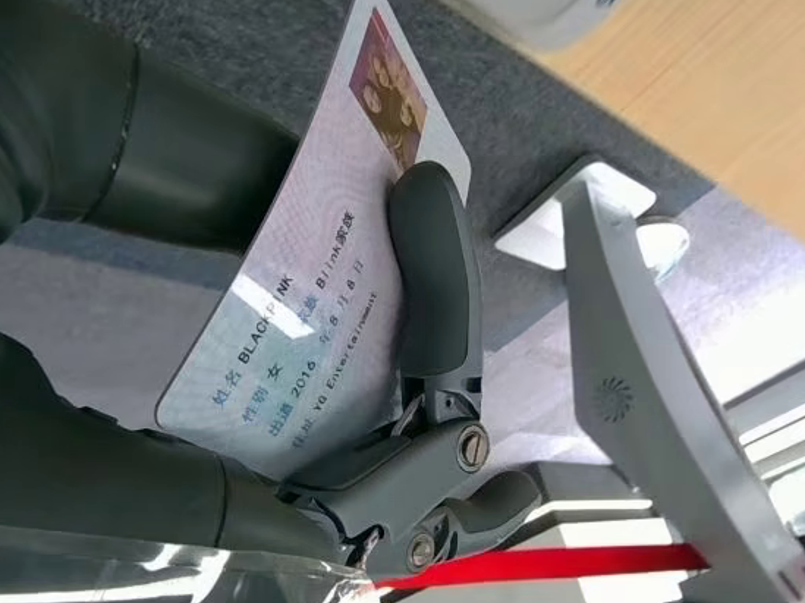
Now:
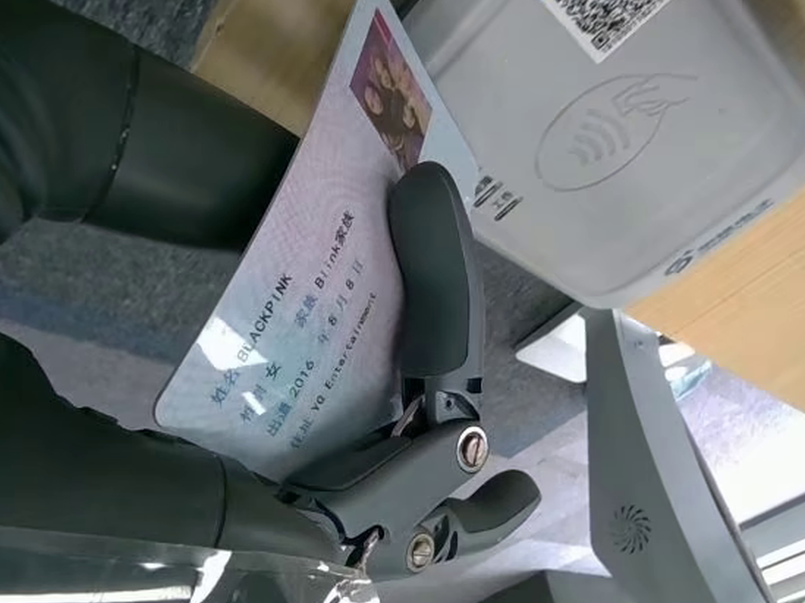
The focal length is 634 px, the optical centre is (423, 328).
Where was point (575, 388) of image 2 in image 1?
[555, 276]
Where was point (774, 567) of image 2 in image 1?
[755, 443]
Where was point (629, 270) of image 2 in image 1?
[557, 2]
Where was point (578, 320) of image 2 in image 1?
[554, 204]
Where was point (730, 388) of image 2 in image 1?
[708, 269]
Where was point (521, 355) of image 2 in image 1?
[500, 245]
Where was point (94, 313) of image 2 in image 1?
[67, 224]
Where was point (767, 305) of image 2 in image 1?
[708, 79]
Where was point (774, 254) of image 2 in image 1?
[710, 14]
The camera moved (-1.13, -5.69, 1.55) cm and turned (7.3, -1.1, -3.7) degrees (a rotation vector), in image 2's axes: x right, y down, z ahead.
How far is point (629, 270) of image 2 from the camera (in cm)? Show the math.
In image 1: (557, 2)
Lens distortion: small
Without the rotation = (557, 2) rotated by (-7.3, 1.1, 3.7) degrees = (579, 106)
Disparity in y = 106 − 270 = -164 px
Pixels from centre = 106 − 328 = -222 px
Depth = (focal length × move down − pixels from centre × move ahead) ÷ disparity = (634 × (-5.69) − (-222) × 1.55) ÷ (-164) = (-3607.46 − (-344.1)) ÷ (-164) = -3263.36 ÷ (-164) = 19.9 cm
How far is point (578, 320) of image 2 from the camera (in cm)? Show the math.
In image 1: (554, 204)
Lens distortion: small
Without the rotation = (554, 204) rotated by (-7.3, 1.1, 3.7) degrees = (570, 295)
Disparity in y = 295 − 320 = -25 px
Pixels from centre = 295 − 328 = -33 px
Depth = (focal length × move down − pixels from centre × move ahead) ÷ disparity = (634 × (-5.69) − (-33) × 1.55) ÷ (-25) = (-3607.46 − (-51.15)) ÷ (-25) = -3556.31 ÷ (-25) = 142.3 cm
